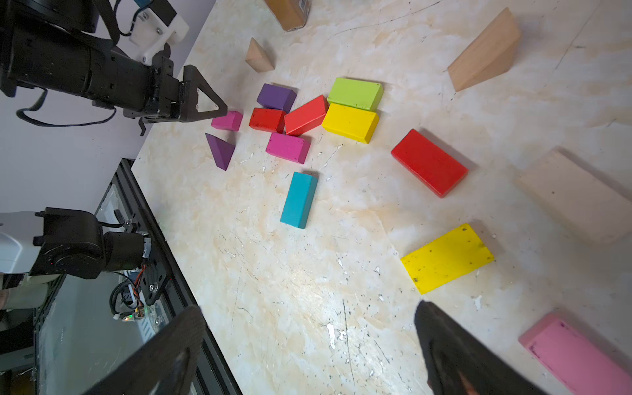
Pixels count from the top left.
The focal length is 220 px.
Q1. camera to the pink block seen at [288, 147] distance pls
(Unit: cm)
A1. 29.3cm

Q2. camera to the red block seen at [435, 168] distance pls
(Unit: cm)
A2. 20.0cm

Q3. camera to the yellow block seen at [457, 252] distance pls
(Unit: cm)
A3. 17.9cm

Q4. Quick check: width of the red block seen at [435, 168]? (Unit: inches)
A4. 1.2in

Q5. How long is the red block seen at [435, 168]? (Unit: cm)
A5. 6.2cm

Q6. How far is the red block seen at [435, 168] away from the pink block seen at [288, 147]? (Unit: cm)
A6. 17.3cm

